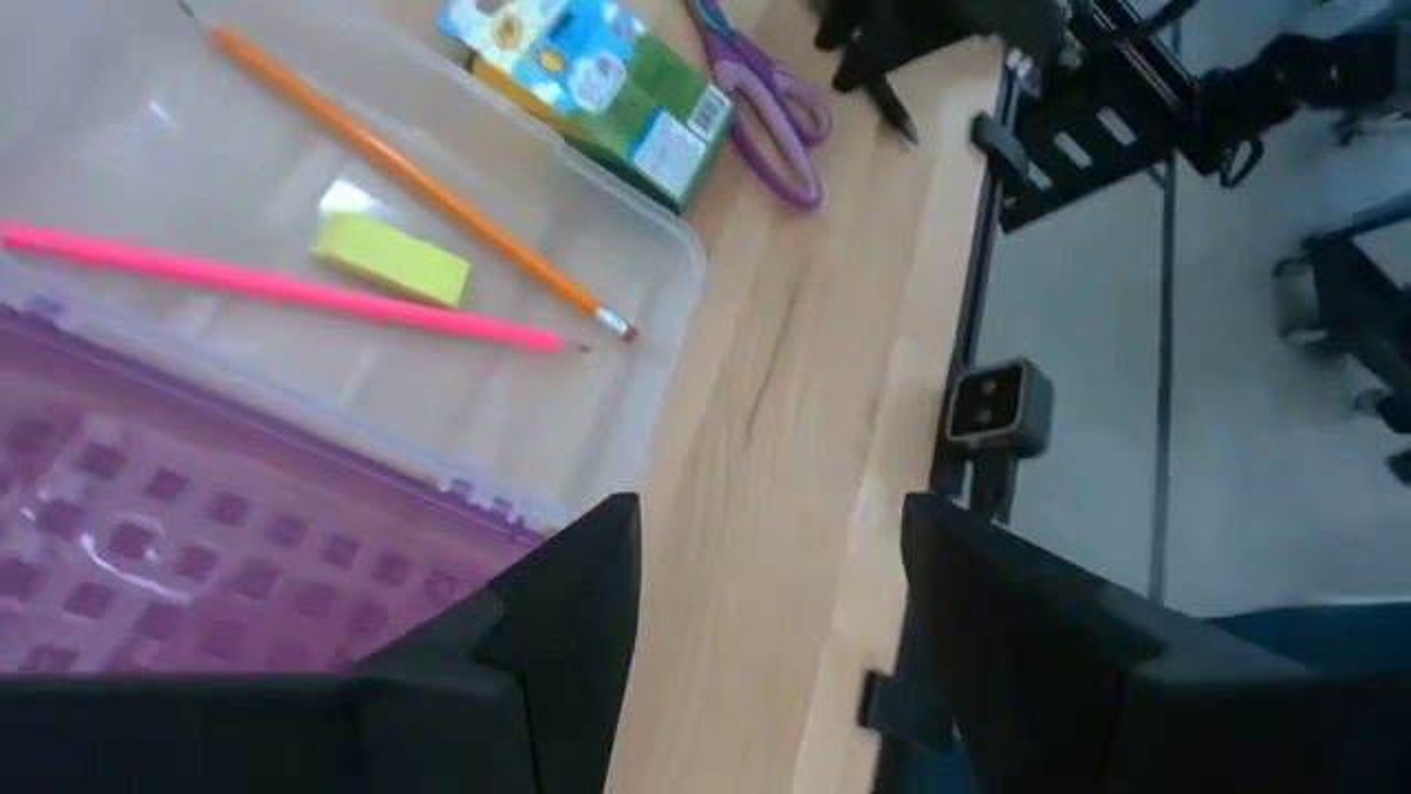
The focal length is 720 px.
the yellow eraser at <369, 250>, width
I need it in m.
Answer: 0.021 m
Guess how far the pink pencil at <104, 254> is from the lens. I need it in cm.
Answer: 20.7 cm
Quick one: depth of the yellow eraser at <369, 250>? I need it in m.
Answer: 0.244 m
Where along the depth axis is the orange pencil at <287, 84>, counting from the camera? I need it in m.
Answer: 0.247 m
